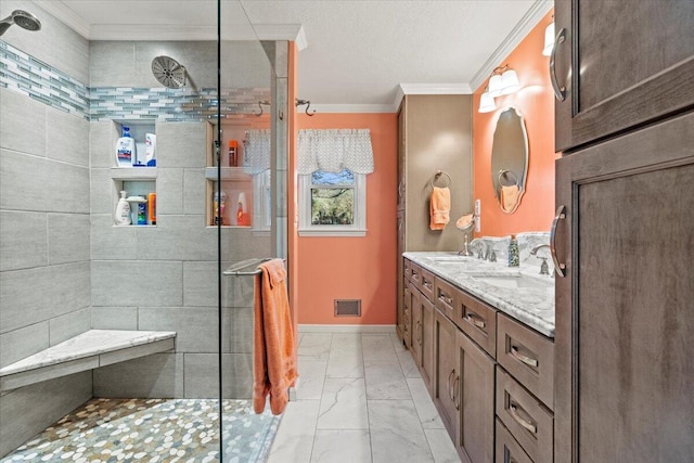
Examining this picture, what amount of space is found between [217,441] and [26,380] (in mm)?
979

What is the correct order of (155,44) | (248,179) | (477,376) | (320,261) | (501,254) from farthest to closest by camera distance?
1. (320,261)
2. (501,254)
3. (155,44)
4. (248,179)
5. (477,376)

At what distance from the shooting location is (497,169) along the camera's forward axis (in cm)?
267

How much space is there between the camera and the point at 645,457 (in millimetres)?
556

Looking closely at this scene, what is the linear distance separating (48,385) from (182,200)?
1.20 metres

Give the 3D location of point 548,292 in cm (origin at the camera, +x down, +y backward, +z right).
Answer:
(25, -140, 83)

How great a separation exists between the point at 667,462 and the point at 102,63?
2.85 meters

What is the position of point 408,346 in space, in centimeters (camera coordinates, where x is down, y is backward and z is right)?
(102, -300, 54)

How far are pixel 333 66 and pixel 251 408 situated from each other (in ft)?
8.25

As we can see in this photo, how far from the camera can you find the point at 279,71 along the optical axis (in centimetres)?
224

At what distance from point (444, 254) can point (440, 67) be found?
5.22 feet

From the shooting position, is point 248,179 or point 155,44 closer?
point 248,179

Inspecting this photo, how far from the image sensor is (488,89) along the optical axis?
2635 mm

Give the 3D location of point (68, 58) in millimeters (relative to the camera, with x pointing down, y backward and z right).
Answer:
(-981, -1922, -1572)

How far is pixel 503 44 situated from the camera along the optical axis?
2.44m

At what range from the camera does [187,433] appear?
5.79 feet

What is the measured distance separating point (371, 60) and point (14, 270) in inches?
102

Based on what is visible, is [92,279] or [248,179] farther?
[92,279]

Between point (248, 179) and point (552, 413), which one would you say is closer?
point (552, 413)

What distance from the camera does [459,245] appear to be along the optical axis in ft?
10.7

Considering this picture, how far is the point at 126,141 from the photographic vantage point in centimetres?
207

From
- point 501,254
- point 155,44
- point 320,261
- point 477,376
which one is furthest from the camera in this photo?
point 320,261

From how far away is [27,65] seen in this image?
66.6 inches
